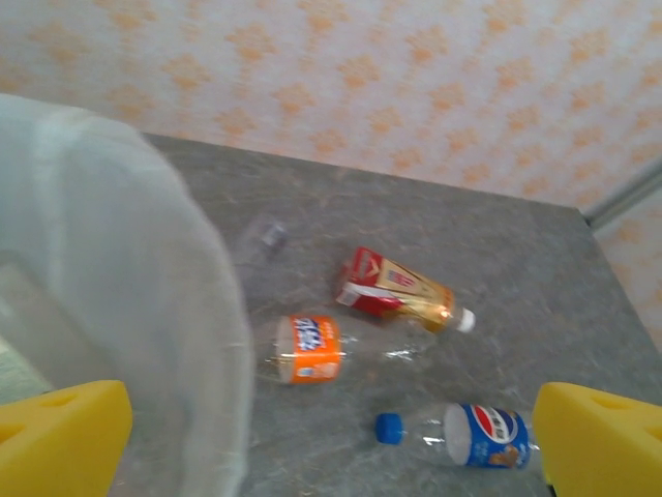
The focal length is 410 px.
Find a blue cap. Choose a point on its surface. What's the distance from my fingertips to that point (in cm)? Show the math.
Where the fingertips would meet: at (331, 400), depth ≈ 9.4 cm
Blue cap: at (389, 430), depth ≈ 41.5 cm
Ahead = object depth − fingertip depth = 41.5 − 9.4 = 32.1 cm
Right of the fingertips ≈ 6.4 cm
Down from the fingertips ≈ 15.0 cm
Straight-line distance = √(ahead² + right² + down²) = √(32.1² + 6.4² + 15.0²) = 36.0 cm
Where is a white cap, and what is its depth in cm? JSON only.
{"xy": [468, 321], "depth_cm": 52.6}
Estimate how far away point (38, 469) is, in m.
0.066
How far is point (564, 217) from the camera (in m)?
0.823
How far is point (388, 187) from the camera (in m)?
0.684
